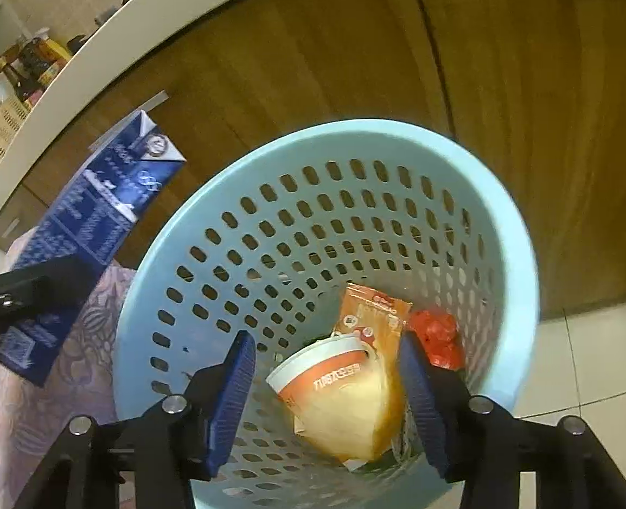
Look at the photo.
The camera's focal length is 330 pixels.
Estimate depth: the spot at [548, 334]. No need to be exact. 60 centimetres
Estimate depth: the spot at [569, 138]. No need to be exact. 25 centimetres
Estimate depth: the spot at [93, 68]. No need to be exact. 23 centimetres
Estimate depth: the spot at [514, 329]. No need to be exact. 10 centimetres
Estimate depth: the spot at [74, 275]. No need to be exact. 11 centimetres
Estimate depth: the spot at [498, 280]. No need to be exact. 13 centimetres
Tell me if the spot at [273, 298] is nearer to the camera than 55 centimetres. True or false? True
